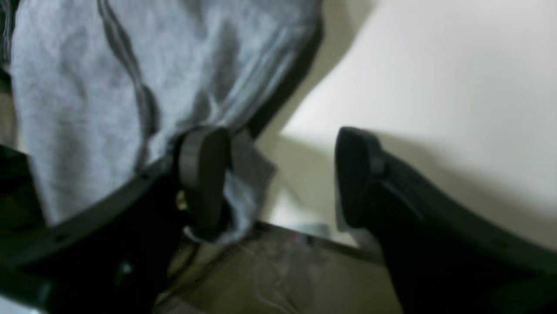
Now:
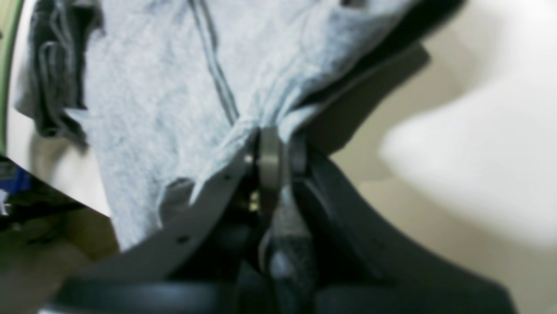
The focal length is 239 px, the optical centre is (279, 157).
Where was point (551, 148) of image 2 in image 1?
[368, 26]
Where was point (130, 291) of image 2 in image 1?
on the gripper
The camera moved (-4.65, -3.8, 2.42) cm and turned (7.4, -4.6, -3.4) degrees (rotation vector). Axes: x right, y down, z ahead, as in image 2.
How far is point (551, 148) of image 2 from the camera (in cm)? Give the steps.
Same point in image 1: (368, 26)
Lens distortion: too large to triangulate
Estimated depth ~ 8.4 cm
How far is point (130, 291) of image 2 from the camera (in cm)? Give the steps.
Same point in image 1: it moves with the camera, so can't triangulate
Estimated depth ~ 3.8 cm
